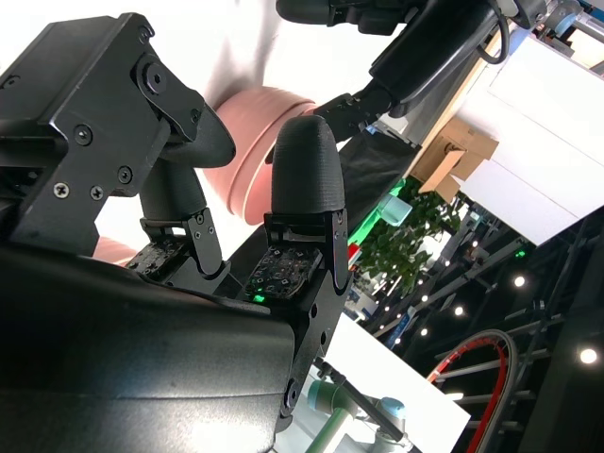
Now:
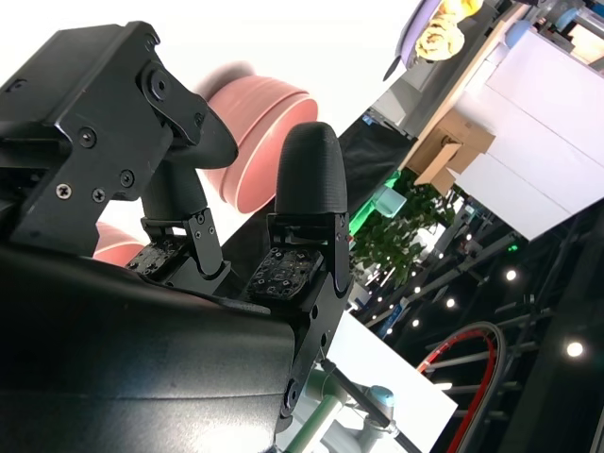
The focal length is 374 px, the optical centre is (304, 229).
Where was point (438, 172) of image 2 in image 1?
[442, 179]
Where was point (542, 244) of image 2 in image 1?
[549, 250]
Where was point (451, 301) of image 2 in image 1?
[459, 309]
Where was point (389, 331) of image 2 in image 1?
[397, 341]
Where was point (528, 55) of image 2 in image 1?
[528, 60]
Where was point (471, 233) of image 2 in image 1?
[477, 240]
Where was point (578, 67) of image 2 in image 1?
[580, 71]
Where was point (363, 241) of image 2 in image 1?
[369, 250]
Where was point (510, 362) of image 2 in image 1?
[522, 371]
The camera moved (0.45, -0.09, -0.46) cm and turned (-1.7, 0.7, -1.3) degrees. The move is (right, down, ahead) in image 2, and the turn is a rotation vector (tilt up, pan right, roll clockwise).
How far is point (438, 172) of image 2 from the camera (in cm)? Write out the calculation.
Same point in image 1: (442, 179)
Lens distortion: small
With the camera's turn undone = (442, 179) rotated by (1.7, -0.7, 1.3) degrees = (439, 171)
Shift in x = 439 - 438 = 1 px, too small to triangulate
Depth by eye: about 227.2 cm
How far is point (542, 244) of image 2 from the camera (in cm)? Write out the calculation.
Same point in image 1: (549, 250)
Lens distortion: small
With the camera's turn undone = (549, 250) rotated by (1.7, -0.7, 1.3) degrees = (542, 244)
Shift in x = 542 - 542 = 0 px, too small to triangulate
Depth by eye: about 449.3 cm
